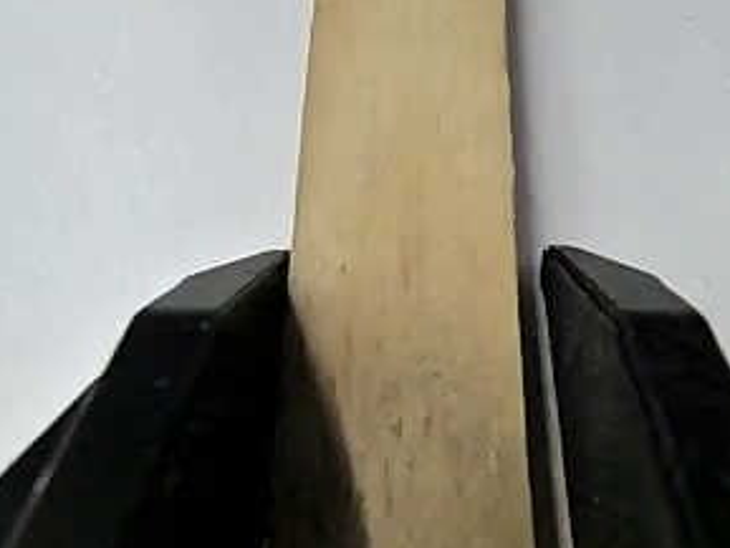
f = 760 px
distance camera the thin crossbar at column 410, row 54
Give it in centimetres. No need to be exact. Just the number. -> 10
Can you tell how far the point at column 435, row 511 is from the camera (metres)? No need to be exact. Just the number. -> 0.08
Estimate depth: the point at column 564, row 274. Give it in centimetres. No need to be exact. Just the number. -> 9
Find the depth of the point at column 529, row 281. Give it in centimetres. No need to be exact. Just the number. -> 11
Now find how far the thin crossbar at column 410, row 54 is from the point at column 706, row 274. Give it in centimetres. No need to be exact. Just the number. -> 5
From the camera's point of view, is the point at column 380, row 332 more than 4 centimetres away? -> yes
